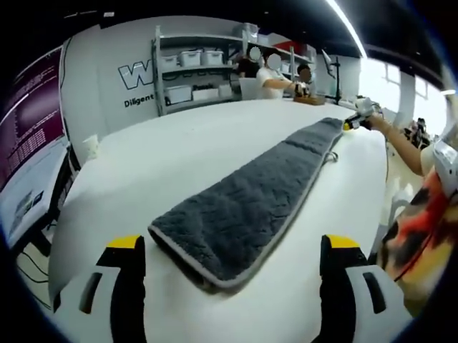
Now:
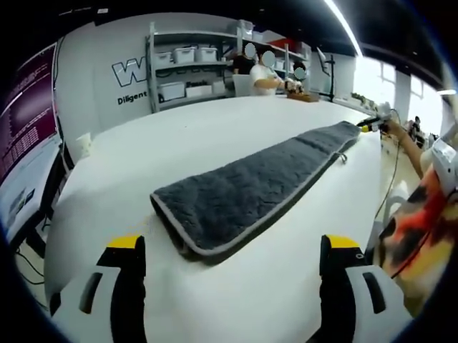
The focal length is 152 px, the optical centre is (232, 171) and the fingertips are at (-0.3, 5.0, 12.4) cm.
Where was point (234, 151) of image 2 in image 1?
[235, 157]
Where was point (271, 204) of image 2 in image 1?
[282, 217]
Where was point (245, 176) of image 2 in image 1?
[246, 189]
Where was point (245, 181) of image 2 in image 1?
[248, 196]
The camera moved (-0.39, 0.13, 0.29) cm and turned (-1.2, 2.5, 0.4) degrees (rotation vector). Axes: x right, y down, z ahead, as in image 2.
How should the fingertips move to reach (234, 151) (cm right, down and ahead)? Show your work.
Match in image 1: (235, 157)
Lens distortion: small
Corrected for the turn = (235, 157) rotated by (1.2, -2.5, -0.4) degrees = (228, 154)
Shift in x = 228 - 234 = -6 px, too small to triangulate
Estimated depth ≈ 33.5 cm
Right of the camera = (x - centre x) × depth / focal length = (234 - 232) × 33.5 / 152 = 0.4 cm
Down from the camera = (y - centre y) × depth / focal length = (151 - 171) × 33.5 / 152 = -4.4 cm
Offset = (right, down, depth) - fingertips = (0.4, -4.4, 33.5) - (-0.3, 5.0, 12.4) = (0.7, -9.4, 21.1) cm
If I closed now, would that point be between the fingertips? no
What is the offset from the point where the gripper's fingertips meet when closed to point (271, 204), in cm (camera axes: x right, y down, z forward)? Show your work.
Match in image 1: (282, 217)
Lens distortion: small
Corrected for the turn = (282, 217) rotated by (1.2, -2.5, -0.4) degrees = (275, 213)
Shift in y = 213 - 204 = 9 px, too small to triangulate
Estimated depth ≈ 18.0 cm
Right of the camera ≈ 4.9 cm
Down from the camera ≈ 4.0 cm
Offset = (right, down, depth) - fingertips = (4.9, 4.0, 18.0) - (-0.3, 5.0, 12.4) = (5.2, -1.0, 5.6) cm
If I closed now, would that point be between the fingertips? no
